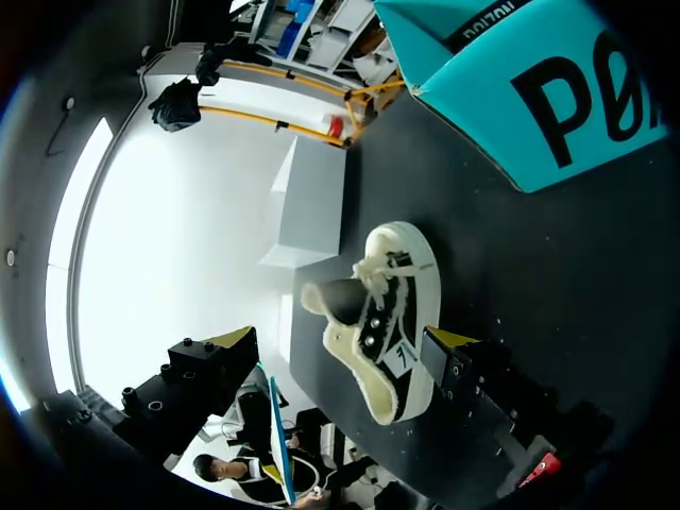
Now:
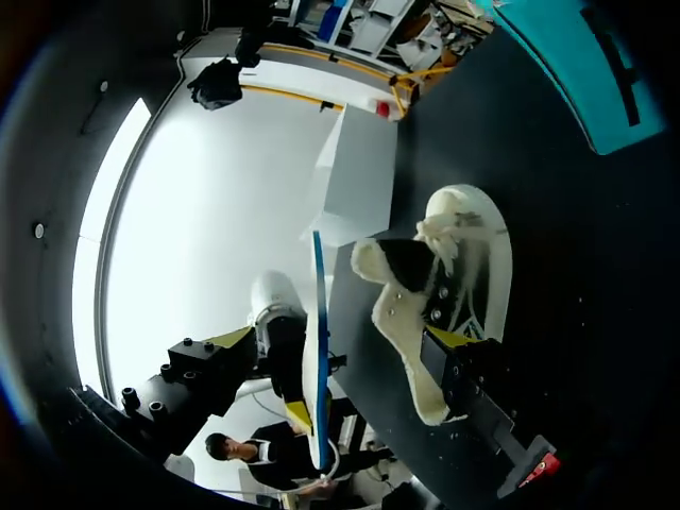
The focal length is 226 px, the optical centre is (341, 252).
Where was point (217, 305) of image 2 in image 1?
[185, 329]
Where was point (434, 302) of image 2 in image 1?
[367, 331]
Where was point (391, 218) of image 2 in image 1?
[340, 244]
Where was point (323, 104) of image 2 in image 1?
[278, 124]
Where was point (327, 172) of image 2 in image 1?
[282, 198]
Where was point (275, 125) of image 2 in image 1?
[232, 146]
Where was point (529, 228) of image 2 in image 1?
[455, 260]
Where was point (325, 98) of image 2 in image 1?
[280, 117]
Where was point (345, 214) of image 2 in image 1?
[298, 244]
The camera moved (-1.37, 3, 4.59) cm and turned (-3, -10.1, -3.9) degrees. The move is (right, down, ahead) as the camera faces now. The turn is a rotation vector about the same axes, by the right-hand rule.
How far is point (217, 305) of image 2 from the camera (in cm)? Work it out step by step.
Match in image 1: (185, 329)
Lens distortion: too large to triangulate
Estimated depth ≈ 138.3 cm
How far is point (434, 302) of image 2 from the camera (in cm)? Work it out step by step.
Match in image 1: (367, 331)
Lens distortion: too large to triangulate
Estimated depth ≈ 15.6 cm
